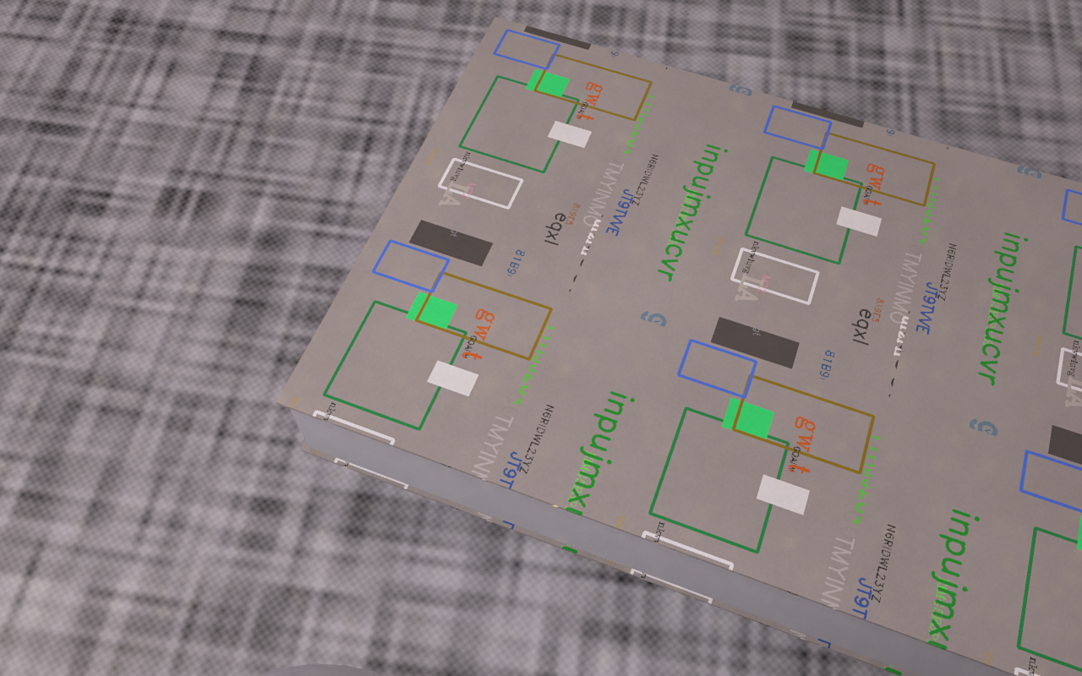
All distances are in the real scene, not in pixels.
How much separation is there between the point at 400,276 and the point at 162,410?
0.09m

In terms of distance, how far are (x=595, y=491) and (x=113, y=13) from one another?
27.3 cm

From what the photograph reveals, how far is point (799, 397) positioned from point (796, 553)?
4.3 centimetres

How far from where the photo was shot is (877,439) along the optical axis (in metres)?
0.26

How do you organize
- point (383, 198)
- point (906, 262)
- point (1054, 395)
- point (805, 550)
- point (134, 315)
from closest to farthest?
1. point (805, 550)
2. point (1054, 395)
3. point (906, 262)
4. point (134, 315)
5. point (383, 198)

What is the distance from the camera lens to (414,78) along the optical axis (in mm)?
364

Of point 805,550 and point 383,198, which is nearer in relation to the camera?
point 805,550

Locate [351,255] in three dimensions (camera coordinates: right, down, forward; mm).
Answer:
(-62, -27, 326)

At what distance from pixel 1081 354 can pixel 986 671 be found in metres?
0.09

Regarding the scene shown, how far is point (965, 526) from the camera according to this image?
0.25 metres

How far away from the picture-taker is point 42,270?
0.32 meters

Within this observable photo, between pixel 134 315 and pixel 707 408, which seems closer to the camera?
pixel 707 408

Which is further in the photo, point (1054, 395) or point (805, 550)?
point (1054, 395)

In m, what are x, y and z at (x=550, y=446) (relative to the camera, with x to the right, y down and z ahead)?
(0.003, 0.028, 0.257)

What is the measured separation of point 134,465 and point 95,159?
4.69 inches

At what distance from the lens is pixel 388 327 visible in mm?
274

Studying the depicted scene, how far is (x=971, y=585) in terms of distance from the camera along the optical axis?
9.47 inches

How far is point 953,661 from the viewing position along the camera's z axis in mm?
242

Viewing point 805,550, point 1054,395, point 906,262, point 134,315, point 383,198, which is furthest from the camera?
point 383,198

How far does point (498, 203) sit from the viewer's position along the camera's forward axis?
29.5 centimetres

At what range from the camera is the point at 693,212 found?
294 mm

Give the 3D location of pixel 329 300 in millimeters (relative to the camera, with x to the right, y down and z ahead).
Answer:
(-68, -12, 317)

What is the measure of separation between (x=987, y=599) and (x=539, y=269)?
14.4cm
